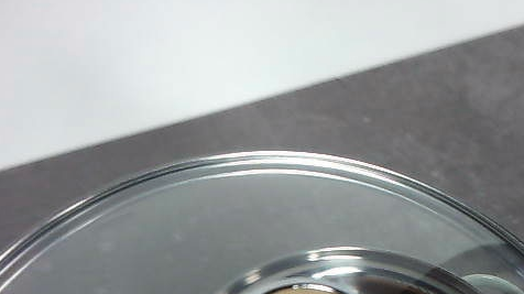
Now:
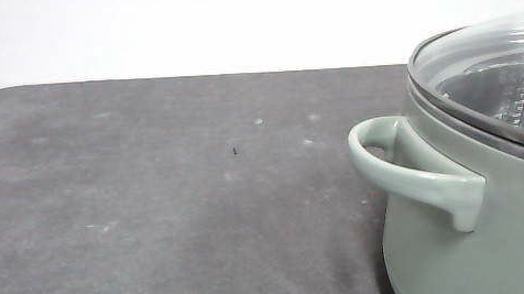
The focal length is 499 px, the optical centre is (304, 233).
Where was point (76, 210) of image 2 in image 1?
out of view
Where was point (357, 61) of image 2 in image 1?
[144, 129]
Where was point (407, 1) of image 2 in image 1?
[180, 67]
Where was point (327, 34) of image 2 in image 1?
[103, 114]
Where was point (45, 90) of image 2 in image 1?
out of view
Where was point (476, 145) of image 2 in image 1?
out of view
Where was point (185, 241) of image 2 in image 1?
out of view
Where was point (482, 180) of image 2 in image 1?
out of view
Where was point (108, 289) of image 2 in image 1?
out of view
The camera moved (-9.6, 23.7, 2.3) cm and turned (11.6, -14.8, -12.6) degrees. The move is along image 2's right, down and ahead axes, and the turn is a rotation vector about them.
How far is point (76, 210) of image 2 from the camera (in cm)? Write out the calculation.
Same point in image 1: out of view, so can't triangulate
Estimated depth ≈ 41.2 cm
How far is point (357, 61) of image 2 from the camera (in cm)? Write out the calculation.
Same point in image 1: (144, 129)
Lens distortion: small
Without the rotation = (144, 129) rotated by (-11.6, 14.8, 12.6) degrees = (293, 217)
Parallax in y = 217 − 61 = 156 px
Pixels from centre = 217 − 233 = -16 px
Depth = (focal length × move down − pixels from centre × move ahead) / parallax = (499 × 23.7 − (-16) × 2.3) / 156 = (11826.3 − (-36.8)) / 156 = 11863.1 / 156 = 76.0 cm
